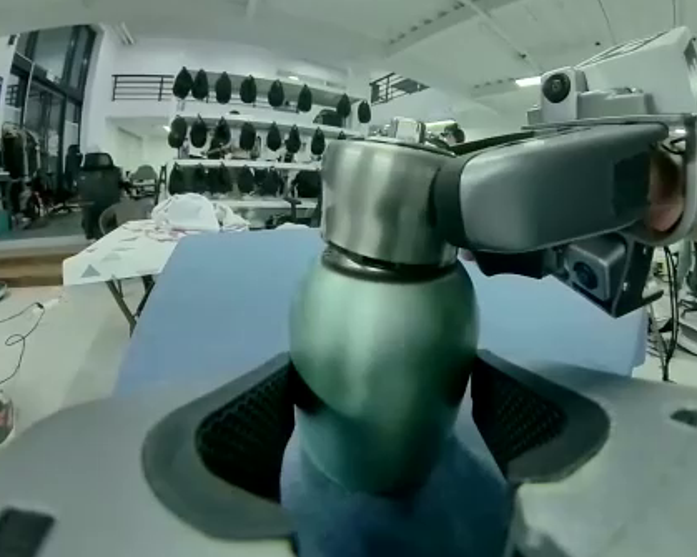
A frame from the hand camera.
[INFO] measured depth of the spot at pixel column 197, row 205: 1.0 m
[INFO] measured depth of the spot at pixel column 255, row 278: 0.3 m
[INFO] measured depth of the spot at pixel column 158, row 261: 0.8 m
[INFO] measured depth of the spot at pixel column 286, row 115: 2.1 m
